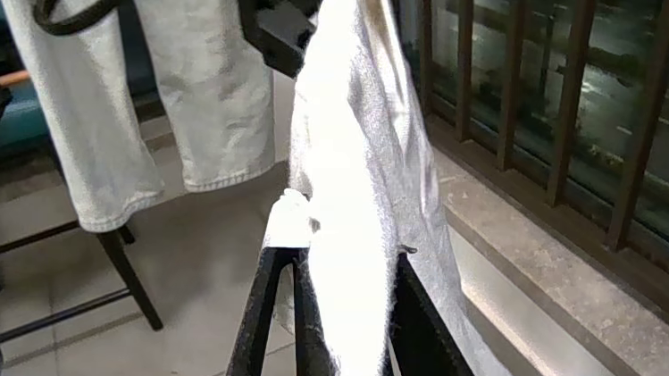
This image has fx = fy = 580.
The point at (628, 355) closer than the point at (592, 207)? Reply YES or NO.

YES.

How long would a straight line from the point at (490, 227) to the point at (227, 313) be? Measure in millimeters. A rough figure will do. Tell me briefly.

approx 623 mm

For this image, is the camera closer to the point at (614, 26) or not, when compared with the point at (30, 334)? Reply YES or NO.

YES.

